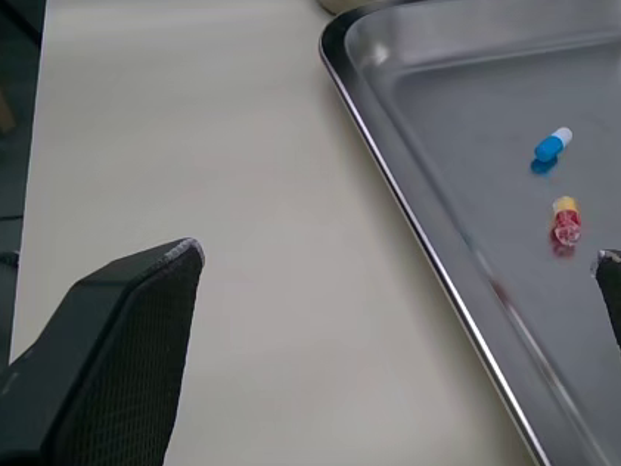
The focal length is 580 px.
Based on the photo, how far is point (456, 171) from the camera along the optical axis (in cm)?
21.4

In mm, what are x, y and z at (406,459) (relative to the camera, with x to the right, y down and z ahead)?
(24, 56, 141)

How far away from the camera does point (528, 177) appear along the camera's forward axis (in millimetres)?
212

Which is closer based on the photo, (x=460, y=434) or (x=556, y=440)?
(x=556, y=440)

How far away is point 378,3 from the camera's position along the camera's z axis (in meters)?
0.265

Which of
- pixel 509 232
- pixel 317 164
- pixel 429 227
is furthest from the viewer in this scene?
pixel 317 164

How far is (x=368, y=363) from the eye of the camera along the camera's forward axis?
0.161m

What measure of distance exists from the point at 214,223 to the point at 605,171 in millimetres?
148

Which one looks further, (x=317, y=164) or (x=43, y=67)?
(x=43, y=67)

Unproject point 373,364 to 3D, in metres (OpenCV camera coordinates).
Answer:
(0.018, 0.037, 0.160)

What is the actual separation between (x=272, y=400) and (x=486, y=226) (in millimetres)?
93

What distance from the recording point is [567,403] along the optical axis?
14.7 centimetres

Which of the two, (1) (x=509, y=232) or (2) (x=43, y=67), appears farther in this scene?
(2) (x=43, y=67)

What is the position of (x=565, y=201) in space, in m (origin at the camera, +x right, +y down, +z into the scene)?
(0.088, -0.011, 0.193)

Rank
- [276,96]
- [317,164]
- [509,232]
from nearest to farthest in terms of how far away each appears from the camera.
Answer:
[509,232], [317,164], [276,96]

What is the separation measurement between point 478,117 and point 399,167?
7.2 centimetres

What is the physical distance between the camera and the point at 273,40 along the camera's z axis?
290 millimetres

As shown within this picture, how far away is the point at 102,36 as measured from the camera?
29.9cm

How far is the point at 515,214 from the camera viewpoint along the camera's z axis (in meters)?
0.198

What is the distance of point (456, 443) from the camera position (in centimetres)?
14.3

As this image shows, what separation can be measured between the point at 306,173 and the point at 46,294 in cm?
9.6

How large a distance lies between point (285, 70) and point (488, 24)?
10.1 centimetres

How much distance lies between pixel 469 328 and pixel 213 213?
10.2 centimetres
